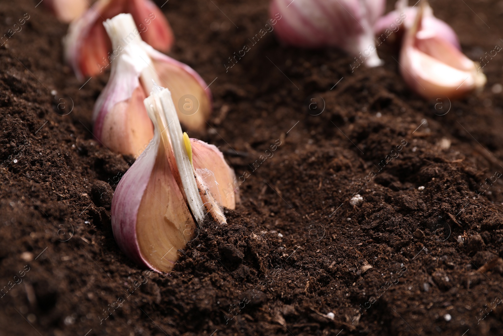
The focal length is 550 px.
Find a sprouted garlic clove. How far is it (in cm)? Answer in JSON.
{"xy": [169, 191], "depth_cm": 14.0}
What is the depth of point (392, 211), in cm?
15.0
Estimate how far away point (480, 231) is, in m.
0.142
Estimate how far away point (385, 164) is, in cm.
16.6
